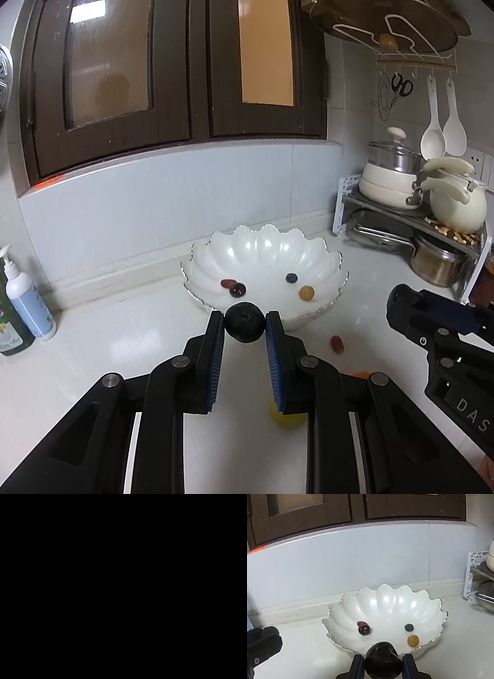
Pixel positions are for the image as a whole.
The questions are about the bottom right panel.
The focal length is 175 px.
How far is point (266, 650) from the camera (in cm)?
12.4
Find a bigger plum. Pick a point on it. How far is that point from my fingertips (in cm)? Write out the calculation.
Where the fingertips would meet: pixel (384, 660), depth ≈ 12.9 cm
Bigger plum: pixel (383, 661), depth ≈ 11.5 cm
Forward = object depth − fingertip depth = 11.5 − 12.9 = -1.4 cm
Right of the fingertips ≈ -0.1 cm
Down from the fingertips ≈ -0.4 cm
Distance = √(forward² + right² + down²) = √((-1.4)² + (-0.1)² + (-0.4)²) = 1.5 cm
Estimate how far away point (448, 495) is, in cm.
47.1
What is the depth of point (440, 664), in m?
0.339
